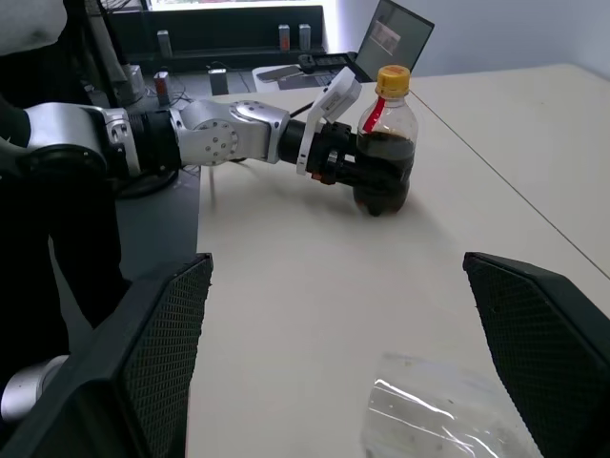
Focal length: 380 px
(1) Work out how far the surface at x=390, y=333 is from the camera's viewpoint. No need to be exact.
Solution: 312 mm
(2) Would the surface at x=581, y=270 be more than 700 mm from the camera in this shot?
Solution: no
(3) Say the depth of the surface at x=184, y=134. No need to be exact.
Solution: 382 mm
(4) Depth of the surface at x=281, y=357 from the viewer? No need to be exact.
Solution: 298 mm
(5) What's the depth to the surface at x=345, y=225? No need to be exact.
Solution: 418 mm
